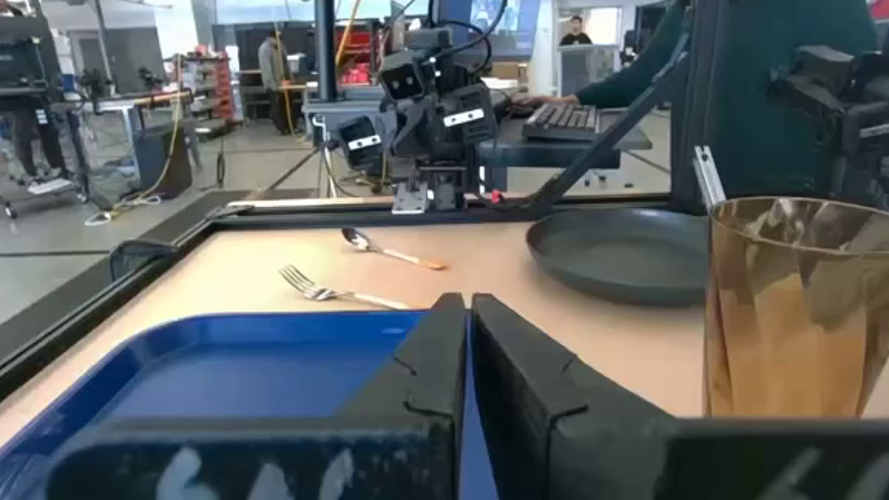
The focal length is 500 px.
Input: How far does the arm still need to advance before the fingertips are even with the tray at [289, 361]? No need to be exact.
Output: 27 centimeters
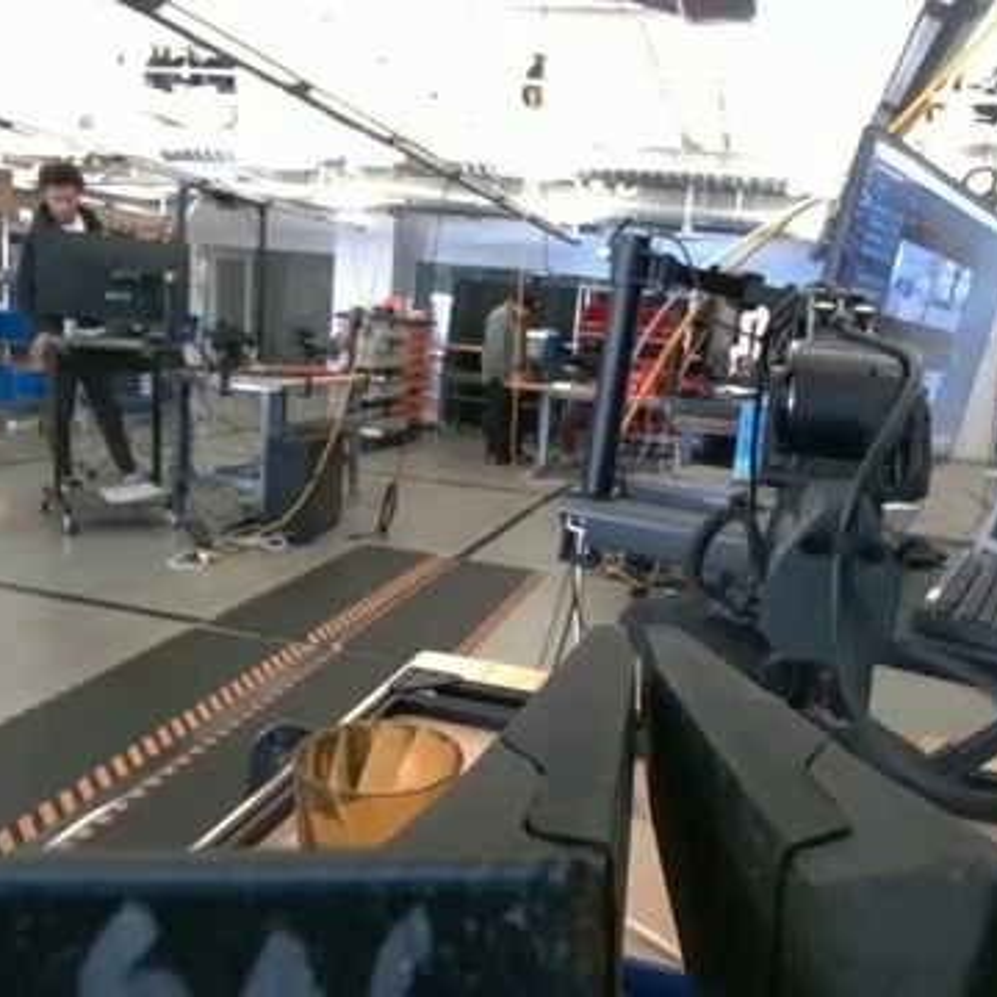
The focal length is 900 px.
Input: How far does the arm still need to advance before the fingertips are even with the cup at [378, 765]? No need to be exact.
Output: 34 centimeters
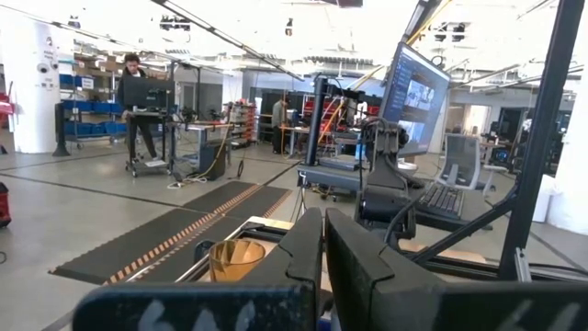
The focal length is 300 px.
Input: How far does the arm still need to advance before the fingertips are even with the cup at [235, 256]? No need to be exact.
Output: 33 centimeters
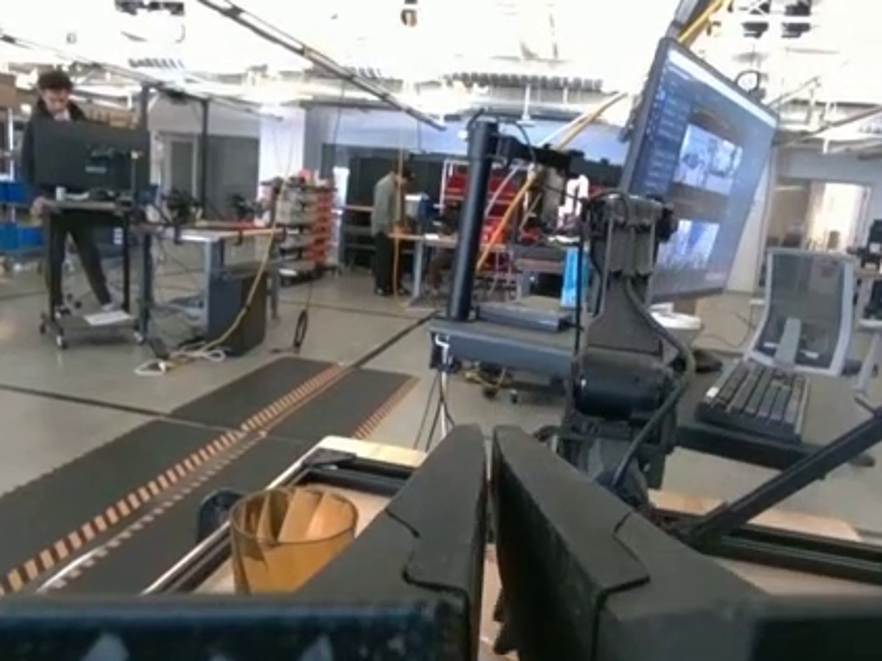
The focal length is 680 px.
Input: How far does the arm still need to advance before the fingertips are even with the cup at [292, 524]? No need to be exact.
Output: 34 centimeters
